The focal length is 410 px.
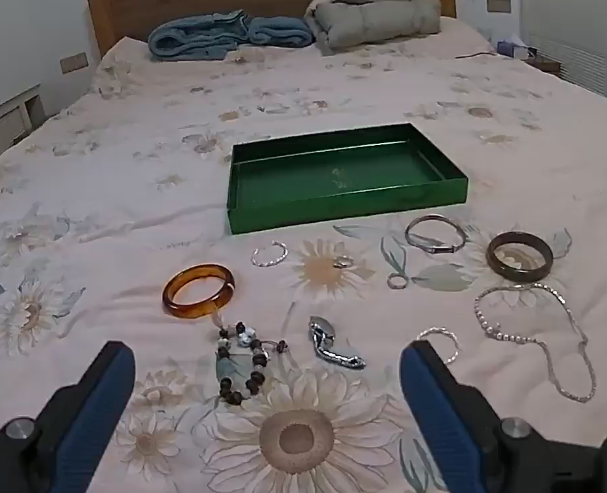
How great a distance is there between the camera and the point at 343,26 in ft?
4.568

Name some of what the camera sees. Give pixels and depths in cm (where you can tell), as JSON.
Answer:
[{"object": "amber bangle", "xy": [199, 291]}, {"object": "bead bracelet", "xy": [241, 367]}, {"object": "silver bangle", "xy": [435, 234]}, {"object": "dark bangle", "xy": [518, 256]}, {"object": "watch", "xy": [320, 342], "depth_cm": 33.8}, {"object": "chain necklace", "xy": [550, 337]}]

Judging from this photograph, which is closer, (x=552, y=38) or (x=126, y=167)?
(x=126, y=167)

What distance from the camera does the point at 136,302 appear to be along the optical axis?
404 mm

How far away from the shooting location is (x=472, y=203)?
49.2cm

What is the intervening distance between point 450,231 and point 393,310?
0.148 m

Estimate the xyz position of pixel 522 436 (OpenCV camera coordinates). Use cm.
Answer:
(4.8, 4.1, 7.3)

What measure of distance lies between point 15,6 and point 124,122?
147.7 cm

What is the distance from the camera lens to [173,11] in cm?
170.1

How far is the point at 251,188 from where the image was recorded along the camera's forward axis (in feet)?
1.912

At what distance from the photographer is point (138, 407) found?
0.299 meters

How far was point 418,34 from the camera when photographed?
1.461 m

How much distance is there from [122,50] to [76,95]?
0.607 meters

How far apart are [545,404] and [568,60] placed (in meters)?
2.083

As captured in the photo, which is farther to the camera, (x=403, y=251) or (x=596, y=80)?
(x=596, y=80)

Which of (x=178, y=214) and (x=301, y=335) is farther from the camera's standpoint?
(x=178, y=214)

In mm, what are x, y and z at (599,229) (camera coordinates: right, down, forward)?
(366, -17, 409)

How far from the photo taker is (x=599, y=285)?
13.44 inches
